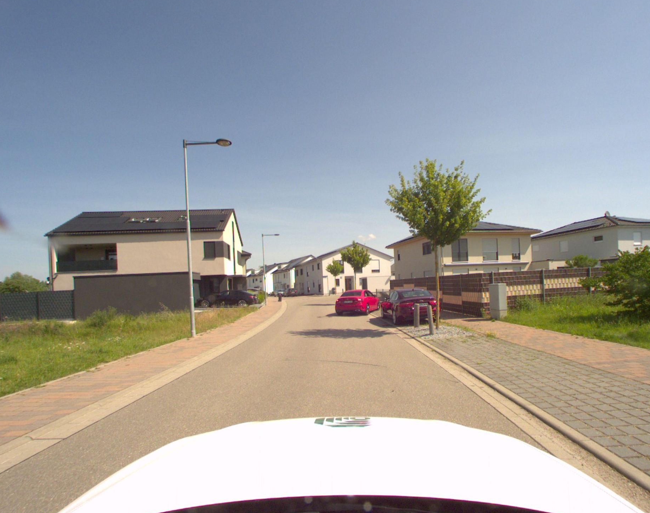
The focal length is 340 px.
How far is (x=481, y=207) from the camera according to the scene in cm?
1095

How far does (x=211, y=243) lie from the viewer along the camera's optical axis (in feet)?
95.6

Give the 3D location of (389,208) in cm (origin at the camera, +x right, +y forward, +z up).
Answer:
(220, 1175, 156)

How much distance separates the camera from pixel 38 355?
323 inches

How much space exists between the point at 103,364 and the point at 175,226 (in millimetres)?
23710

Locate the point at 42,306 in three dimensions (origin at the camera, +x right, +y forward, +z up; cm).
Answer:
(-2037, 2534, -363)

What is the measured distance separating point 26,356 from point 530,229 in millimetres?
36166

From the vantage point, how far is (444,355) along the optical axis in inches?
284

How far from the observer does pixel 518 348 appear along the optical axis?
7.18 metres

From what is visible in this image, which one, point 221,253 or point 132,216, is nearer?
point 221,253

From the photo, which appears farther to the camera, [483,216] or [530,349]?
[483,216]

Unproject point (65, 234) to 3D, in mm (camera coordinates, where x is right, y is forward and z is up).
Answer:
(-20573, 28303, 1634)

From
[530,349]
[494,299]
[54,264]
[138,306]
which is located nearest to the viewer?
[530,349]

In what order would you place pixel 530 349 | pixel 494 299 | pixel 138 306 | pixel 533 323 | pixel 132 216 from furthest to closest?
pixel 132 216 → pixel 138 306 → pixel 494 299 → pixel 533 323 → pixel 530 349

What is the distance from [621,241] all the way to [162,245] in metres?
41.6

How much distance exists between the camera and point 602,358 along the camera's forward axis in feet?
18.9

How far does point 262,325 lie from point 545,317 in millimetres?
10807

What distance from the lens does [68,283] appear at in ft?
91.6

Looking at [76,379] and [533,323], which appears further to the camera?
[533,323]

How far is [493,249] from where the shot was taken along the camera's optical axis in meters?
31.7

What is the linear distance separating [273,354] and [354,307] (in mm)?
10610

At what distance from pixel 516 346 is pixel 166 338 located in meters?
9.99

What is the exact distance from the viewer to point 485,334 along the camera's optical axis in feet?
30.7
